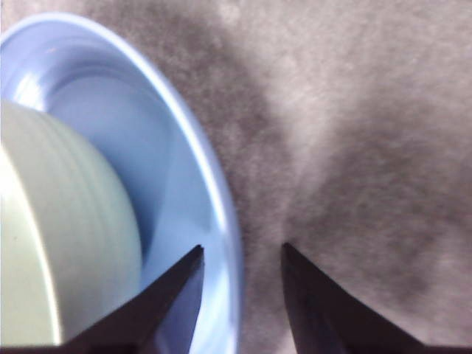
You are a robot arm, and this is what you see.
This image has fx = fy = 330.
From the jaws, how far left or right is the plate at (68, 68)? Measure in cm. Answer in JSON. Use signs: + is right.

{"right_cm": -8.4}

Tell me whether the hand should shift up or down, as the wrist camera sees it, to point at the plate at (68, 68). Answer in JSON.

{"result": "up"}

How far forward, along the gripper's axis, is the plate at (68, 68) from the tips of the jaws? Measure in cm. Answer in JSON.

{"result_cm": 6.4}

